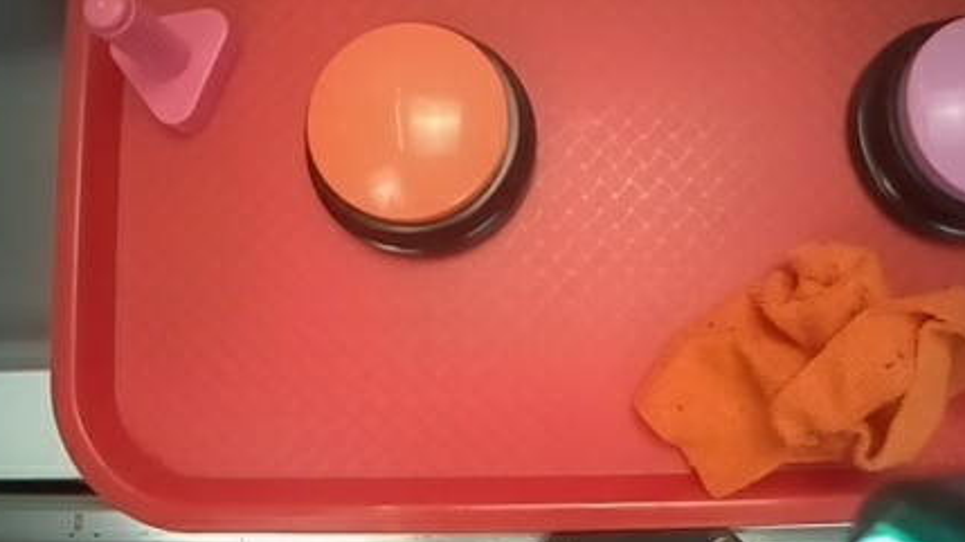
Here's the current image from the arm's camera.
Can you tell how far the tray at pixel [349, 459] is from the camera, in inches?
I'd say 10.9 inches.

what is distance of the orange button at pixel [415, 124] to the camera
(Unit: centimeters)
I'd say 25.7 centimeters.

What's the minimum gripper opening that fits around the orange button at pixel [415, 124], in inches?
Looks like 3.2 inches.

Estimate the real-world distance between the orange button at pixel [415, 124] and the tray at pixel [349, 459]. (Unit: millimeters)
roughly 125 millimeters

